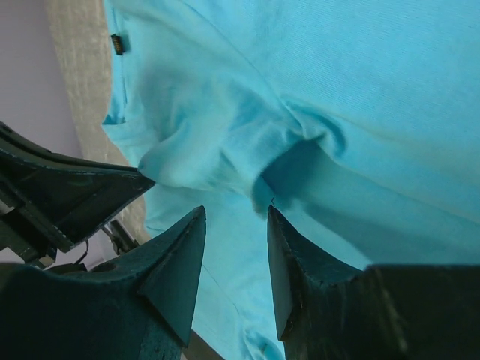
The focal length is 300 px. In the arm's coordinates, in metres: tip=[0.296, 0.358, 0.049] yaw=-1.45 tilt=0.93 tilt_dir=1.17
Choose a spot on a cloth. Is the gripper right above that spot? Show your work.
Cloth: at (332, 108)
Where the gripper would land: (258, 204)
Error right in the picture ≈ 0.030 m
Error up in the picture ≈ 0.055 m
Picture right, in the arm's axes = (cos(yaw), sin(yaw)) = (cos(-1.45), sin(-1.45)) = (0.121, -0.993)
Picture up, in the arm's axes = (-sin(yaw), cos(yaw)) = (0.993, 0.121)
Move = error right * picture right + error up * picture up = 0.030 * (0.121, -0.993) + 0.055 * (0.993, 0.121) = (0.058, -0.023) m
New position = tip + move = (0.296, 0.358) + (0.058, -0.023) = (0.354, 0.335) m
Length of the move = sqrt(0.058^2 + (-0.023)^2) = 0.062 m
Lined up (within 0.02 m)? 0.062 >= 0.02, so no
